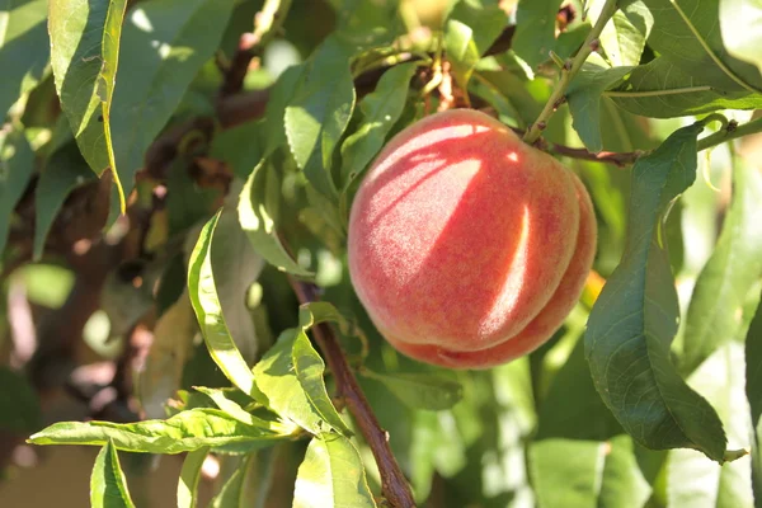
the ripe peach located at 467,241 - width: 72 mm.
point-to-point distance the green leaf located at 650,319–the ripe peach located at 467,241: 57 mm.
